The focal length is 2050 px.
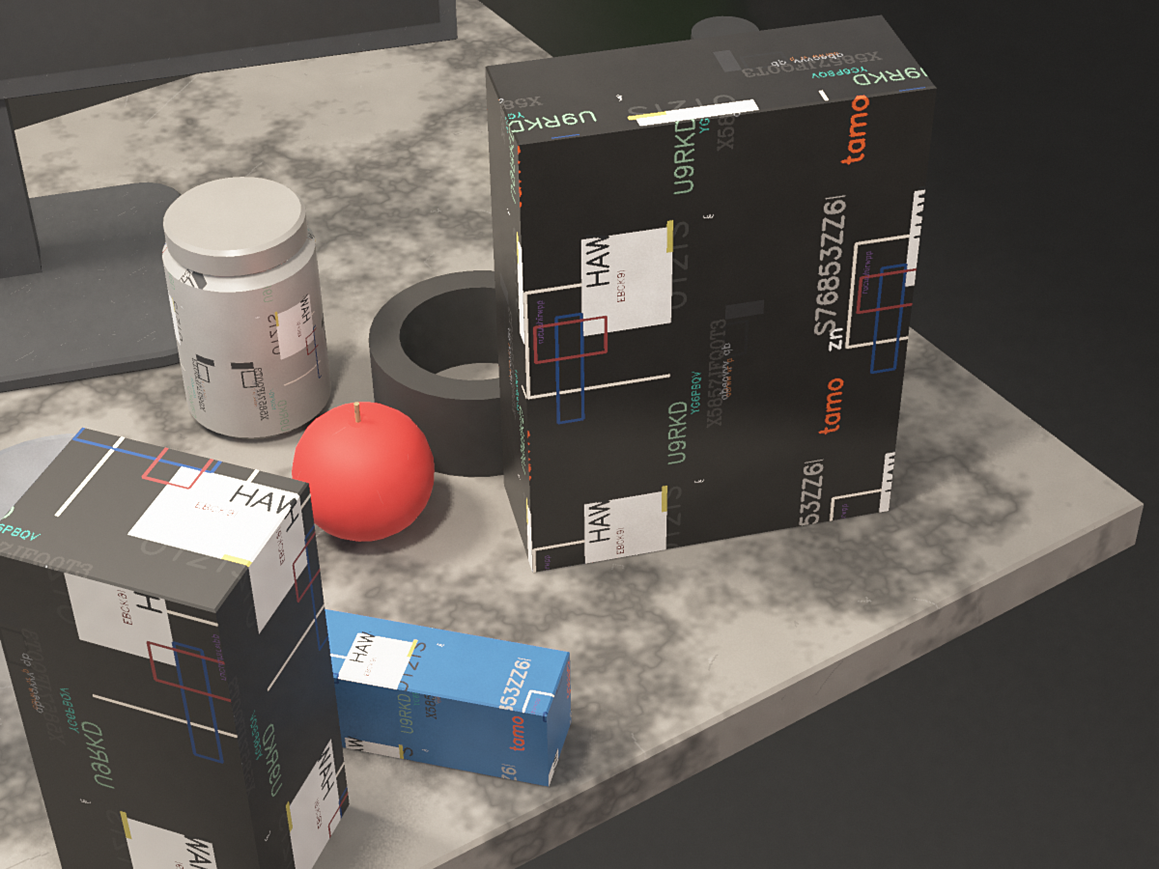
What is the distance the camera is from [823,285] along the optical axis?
0.874 meters

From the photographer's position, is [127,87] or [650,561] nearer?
[650,561]

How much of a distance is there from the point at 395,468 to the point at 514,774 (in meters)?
0.159

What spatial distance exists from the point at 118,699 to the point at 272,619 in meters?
0.062

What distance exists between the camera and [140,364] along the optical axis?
1.056 metres

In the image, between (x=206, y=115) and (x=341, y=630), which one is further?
(x=206, y=115)

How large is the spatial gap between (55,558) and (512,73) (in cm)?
28.0

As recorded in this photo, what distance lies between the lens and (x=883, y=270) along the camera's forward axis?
877mm

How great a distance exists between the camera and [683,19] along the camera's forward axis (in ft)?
10.255

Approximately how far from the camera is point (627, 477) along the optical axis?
916 mm

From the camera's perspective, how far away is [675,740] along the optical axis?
0.862 meters

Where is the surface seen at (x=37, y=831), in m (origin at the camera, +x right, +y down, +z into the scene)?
(-0.219, 0.160, 0.826)

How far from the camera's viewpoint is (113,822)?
77.5cm

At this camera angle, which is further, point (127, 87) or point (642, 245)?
point (127, 87)

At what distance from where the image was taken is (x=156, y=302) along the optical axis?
42.91 inches

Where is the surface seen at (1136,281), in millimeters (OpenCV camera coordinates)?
(702, -193, 2584)

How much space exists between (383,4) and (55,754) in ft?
1.504

